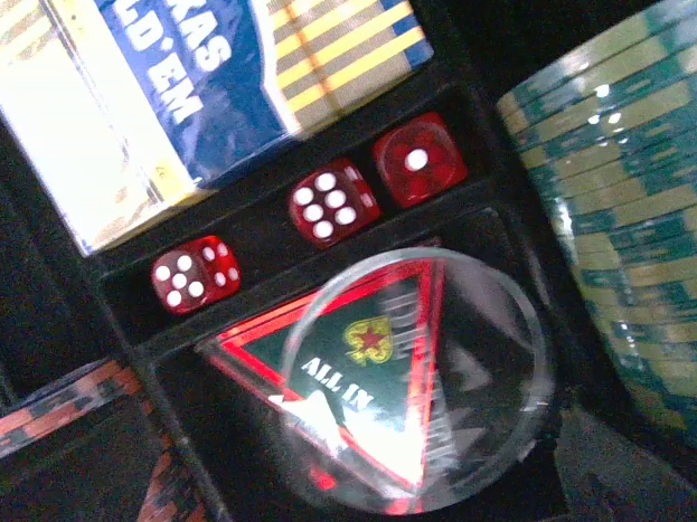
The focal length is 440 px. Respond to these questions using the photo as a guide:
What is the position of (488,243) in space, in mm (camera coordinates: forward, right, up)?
(99, 32, 4)

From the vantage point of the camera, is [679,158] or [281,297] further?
[281,297]

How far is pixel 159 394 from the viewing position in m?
0.111

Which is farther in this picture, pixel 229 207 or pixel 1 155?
pixel 1 155

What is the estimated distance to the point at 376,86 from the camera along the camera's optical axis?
8.6 cm

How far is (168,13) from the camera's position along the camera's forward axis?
0.288ft

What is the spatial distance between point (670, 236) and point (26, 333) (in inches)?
6.29

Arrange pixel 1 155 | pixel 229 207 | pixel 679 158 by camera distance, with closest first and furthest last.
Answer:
pixel 679 158 < pixel 229 207 < pixel 1 155

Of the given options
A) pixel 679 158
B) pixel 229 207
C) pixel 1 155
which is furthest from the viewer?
pixel 1 155

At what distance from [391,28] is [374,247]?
4.5 centimetres

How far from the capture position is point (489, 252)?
0.099 metres

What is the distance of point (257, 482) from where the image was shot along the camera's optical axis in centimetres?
12.3

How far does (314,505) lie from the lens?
12.7 centimetres

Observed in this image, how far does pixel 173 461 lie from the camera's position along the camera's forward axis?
0.111 m

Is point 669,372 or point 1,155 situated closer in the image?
point 669,372

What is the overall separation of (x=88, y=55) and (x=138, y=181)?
0.028 m

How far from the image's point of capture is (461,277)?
9.9 centimetres

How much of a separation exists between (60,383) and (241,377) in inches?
1.74

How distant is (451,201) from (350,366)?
0.048 m

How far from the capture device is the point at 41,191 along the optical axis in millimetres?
127

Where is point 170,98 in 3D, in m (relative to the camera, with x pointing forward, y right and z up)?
(0.091, -0.037, 0.034)

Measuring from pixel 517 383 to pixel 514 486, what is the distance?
1.11 inches

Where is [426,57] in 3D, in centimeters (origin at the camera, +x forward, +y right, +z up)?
(8.4, 1.5, 3.9)
